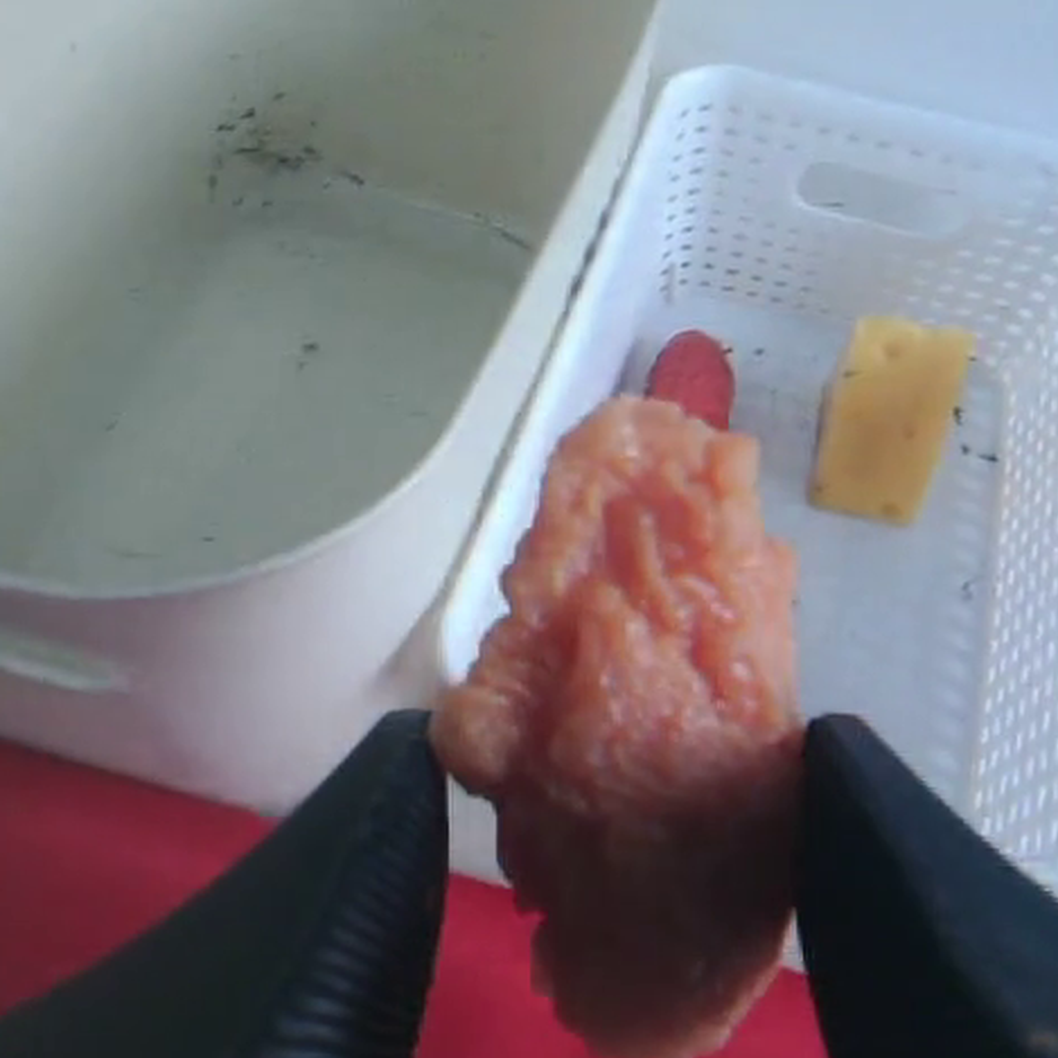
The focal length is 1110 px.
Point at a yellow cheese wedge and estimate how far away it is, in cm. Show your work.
Location: (892, 418)
Endpoints: (824, 401), (948, 434)
Span in the image = √((948 - 824)² + (434 - 401)²) = 128 px
Real span ≈ 3.7 cm
Depth = focal length × real span / span in the image = 1110 × 3.7 / 128 = 32.1 cm
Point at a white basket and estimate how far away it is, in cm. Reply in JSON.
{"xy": [1050, 506], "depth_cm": 31.0}
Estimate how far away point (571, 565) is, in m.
0.114
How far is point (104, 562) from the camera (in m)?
0.322
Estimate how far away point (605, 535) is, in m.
0.115
